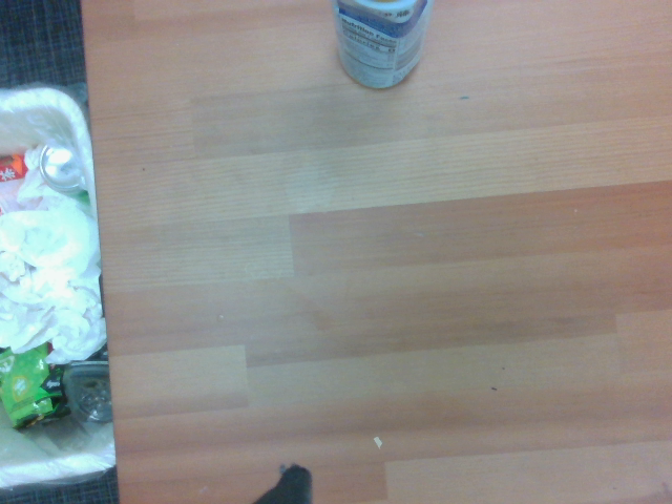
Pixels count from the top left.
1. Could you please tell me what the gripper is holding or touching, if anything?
The gripper does not appear to be holding or touching any object.
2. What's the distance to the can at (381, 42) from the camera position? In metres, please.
Maybe 0.355 m.
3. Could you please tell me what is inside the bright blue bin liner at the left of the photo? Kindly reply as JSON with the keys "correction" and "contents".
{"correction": "The bin liner is whitish and translucent, not bright blue.", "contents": "crumpled white material, a green wrapper, a clear plastic container and other rubbish"}
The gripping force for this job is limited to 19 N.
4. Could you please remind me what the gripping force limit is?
The gripping force limit is 19 N.
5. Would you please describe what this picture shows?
The picture looks down on a wood-patterned tabletop with a can near its top edge, beside a lined bin full of rubbish on the left.
